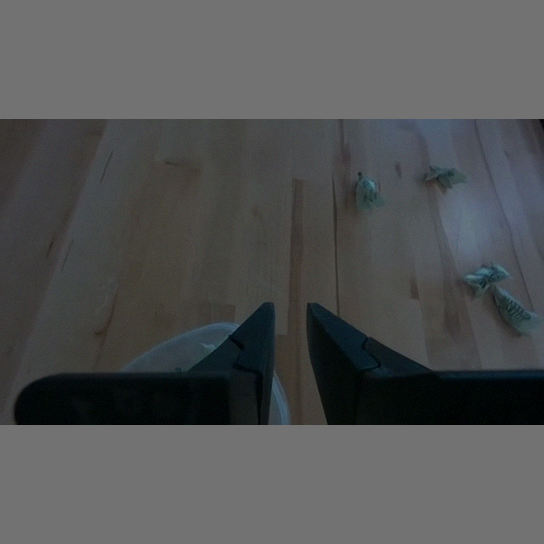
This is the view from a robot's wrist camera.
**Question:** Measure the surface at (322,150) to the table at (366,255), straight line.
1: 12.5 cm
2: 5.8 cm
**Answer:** 1

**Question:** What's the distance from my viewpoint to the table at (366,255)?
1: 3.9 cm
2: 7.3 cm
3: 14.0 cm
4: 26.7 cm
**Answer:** 4

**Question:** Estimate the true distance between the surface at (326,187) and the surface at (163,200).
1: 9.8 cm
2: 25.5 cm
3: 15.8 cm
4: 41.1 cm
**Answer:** 3

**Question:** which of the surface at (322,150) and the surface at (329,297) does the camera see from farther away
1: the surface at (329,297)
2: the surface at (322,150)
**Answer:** 2

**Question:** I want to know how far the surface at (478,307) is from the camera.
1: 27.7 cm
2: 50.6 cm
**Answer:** 1

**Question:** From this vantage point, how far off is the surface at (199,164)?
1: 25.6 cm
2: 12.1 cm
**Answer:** 1

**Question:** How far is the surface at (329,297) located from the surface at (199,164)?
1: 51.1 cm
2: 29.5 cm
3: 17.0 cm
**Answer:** 3

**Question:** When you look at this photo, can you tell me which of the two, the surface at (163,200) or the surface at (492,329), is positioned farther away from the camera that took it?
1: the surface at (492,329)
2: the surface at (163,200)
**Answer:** 1

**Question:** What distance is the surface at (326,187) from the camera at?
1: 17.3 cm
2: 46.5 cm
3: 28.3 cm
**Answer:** 3

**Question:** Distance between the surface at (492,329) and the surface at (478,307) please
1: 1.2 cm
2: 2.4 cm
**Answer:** 2

